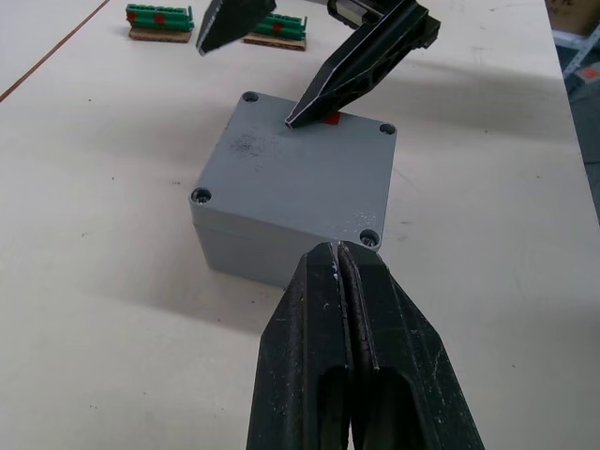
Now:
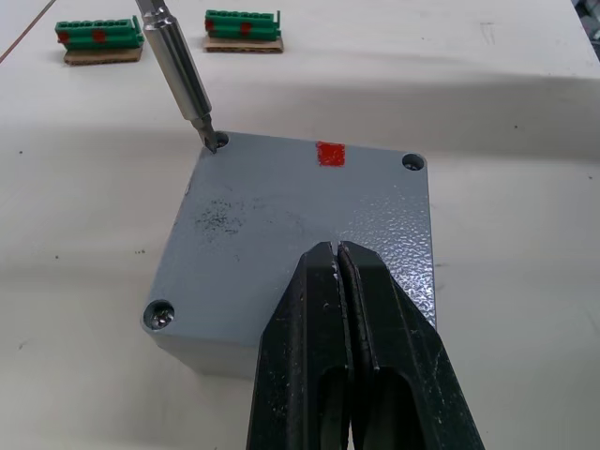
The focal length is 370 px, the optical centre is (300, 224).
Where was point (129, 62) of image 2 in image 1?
[180, 42]
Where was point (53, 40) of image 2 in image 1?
[122, 18]
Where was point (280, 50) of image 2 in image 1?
[303, 48]
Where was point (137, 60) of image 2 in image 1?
[186, 41]
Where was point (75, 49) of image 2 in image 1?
[138, 27]
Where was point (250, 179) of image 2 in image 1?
[271, 125]
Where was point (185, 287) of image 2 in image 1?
[220, 182]
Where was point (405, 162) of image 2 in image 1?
[382, 130]
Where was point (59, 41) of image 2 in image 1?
[127, 19]
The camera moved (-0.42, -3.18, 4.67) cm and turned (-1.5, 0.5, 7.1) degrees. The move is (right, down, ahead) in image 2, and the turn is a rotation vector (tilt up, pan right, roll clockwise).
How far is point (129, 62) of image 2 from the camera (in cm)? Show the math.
Match in image 1: (180, 42)
Lens distortion: small
Without the rotation = (180, 42) rotated by (1.5, -0.5, -7.1) degrees = (152, 46)
Shift in x = 152 - 129 = 23 px
Pixels from centre = 152 - 300 = -148 px
Depth = (focal length * move right - pixels from centre * move ahead) / shift = (370 * (-0.42) - (-148) * 4.67) / 23 = (-155.4 - (-691.16)) / 23 = 535.76 / 23 = 23.3 cm
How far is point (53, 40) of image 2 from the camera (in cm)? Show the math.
Match in image 1: (122, 18)
Lens distortion: small
Without the rotation = (122, 18) rotated by (1.5, -0.5, -7.1) degrees = (90, 29)
Shift in x = 90 - 53 = 37 px
Pixels from centre = 90 - 300 = -210 px
Depth = (focal length * move right - pixels from centre * move ahead) / shift = (370 * (-0.42) - (-210) * 4.67) / 37 = (-155.4 - (-980.7)) / 37 = 825.3 / 37 = 22.3 cm
